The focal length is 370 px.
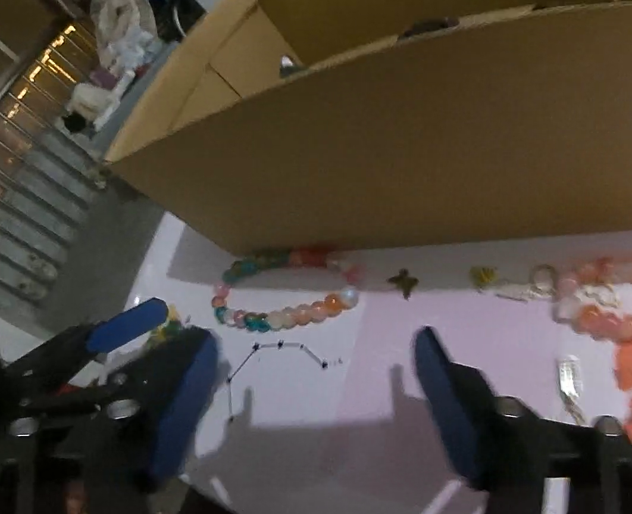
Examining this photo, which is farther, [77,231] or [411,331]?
[77,231]

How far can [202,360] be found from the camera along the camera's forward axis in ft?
0.326

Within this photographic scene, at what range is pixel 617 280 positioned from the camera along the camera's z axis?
0.346 ft

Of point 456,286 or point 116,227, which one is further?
point 116,227

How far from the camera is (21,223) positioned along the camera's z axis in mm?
1731

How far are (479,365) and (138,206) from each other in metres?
1.725

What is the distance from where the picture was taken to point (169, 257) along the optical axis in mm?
282

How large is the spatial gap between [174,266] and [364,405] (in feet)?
0.626

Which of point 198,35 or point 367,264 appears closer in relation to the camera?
point 367,264

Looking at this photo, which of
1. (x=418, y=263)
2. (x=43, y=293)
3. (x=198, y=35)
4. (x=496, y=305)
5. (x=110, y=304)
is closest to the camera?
(x=496, y=305)

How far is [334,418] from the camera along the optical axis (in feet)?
0.489

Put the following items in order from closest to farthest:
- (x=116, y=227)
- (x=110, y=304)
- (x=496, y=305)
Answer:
1. (x=496, y=305)
2. (x=110, y=304)
3. (x=116, y=227)

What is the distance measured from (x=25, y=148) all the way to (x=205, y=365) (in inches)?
99.13

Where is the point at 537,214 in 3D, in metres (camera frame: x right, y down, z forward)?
(0.085, -0.016, 0.122)

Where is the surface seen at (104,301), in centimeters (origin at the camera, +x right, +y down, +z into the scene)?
(-90.5, 19.4, 137.7)

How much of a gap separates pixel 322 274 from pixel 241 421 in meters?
0.088

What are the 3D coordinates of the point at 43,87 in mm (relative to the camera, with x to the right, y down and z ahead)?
(-1784, -1082, 1700)

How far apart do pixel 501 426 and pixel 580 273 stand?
0.085 m

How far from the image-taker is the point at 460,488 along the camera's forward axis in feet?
0.354

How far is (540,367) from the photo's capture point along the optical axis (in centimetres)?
11.2

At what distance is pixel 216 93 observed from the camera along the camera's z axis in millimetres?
234

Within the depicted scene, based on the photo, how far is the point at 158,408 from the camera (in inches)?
2.91

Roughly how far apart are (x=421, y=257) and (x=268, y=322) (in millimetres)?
87
